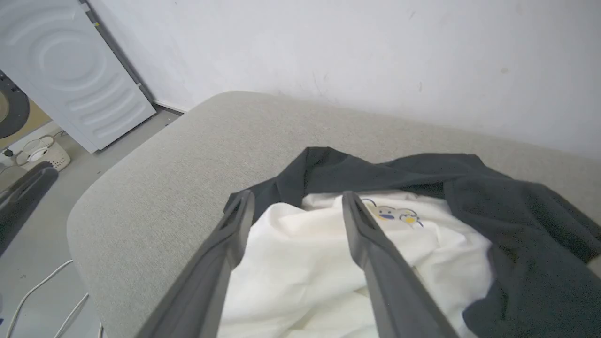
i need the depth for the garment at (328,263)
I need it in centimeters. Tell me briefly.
The distance from the camera to the garment at (328,263) is 19 centimeters.
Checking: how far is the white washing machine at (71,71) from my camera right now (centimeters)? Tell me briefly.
From the viewpoint of this photo, the white washing machine at (71,71) is 119 centimeters away.
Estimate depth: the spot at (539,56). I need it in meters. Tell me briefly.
The range from the camera to the spot at (539,56) is 0.30 meters.
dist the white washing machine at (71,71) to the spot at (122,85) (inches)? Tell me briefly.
Between the white washing machine at (71,71) and the spot at (122,85), the distance is 10 inches.
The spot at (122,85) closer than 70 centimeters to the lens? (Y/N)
N
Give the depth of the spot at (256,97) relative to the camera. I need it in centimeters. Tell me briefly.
The spot at (256,97) lies at roughly 58 centimeters from the camera.
